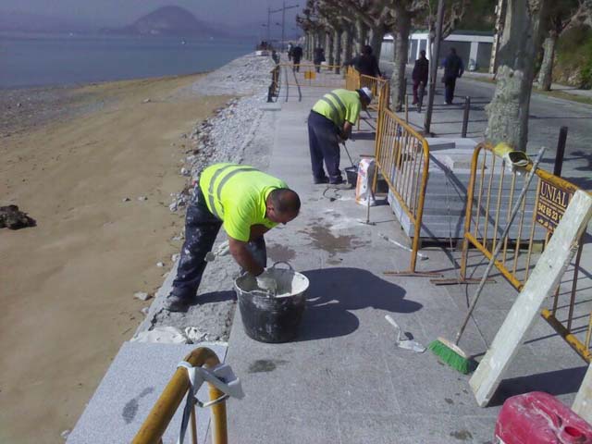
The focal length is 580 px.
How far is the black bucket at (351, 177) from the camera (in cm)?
876.6
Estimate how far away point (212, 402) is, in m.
2.09
